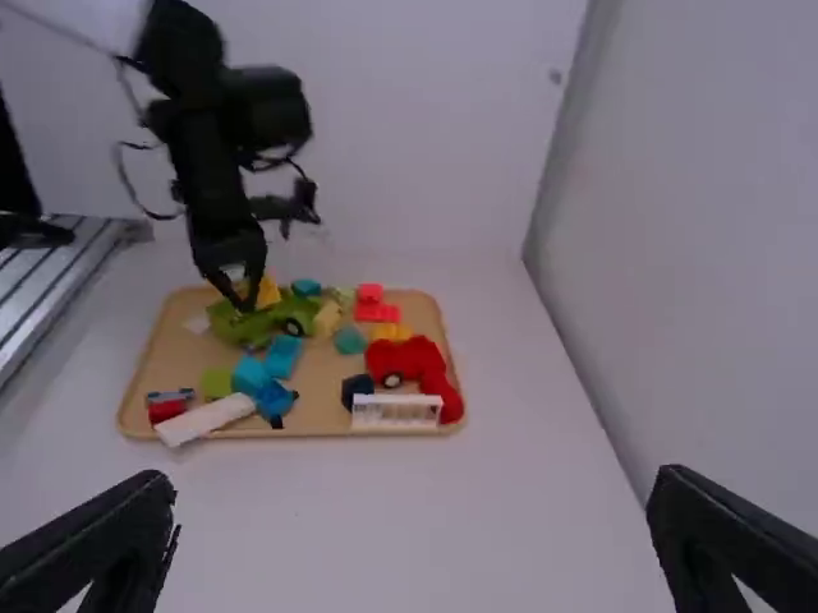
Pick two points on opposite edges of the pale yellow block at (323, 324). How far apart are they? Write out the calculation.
Real size ≈ 5.1 cm
Opposite edges: (316, 336), (337, 304)
Apparent size = sqrt((337 - 316)^2 + (336 - 304)^2) = 38 px
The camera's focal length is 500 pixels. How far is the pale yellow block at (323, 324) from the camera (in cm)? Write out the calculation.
Depth = focal length * real size / apparent size = 500 * 5.1 / 38 = 67.1 cm
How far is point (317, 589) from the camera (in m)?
0.418
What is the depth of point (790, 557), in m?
0.061
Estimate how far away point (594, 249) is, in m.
0.680
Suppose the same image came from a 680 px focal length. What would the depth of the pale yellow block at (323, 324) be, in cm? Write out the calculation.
Depth = focal length * real size / apparent size = 680 * 5.1 / 38 = 91.3 cm
